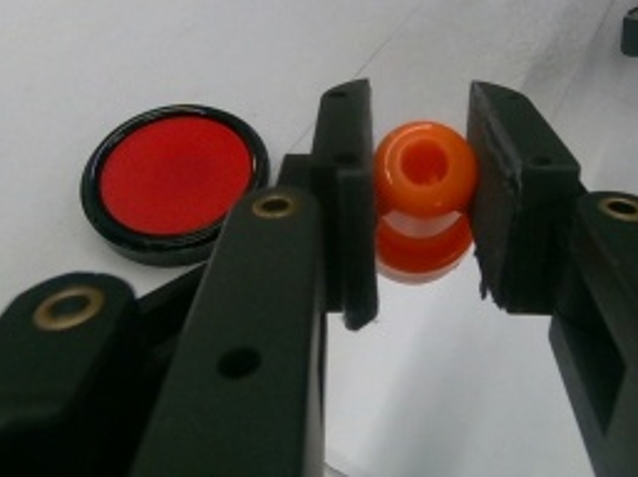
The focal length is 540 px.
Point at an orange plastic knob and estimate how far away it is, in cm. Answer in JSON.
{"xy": [423, 157], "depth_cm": 10.5}
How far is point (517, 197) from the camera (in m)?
0.084
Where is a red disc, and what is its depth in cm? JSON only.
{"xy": [179, 167], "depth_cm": 20.6}
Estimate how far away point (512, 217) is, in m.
0.085
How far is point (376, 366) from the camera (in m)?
0.180
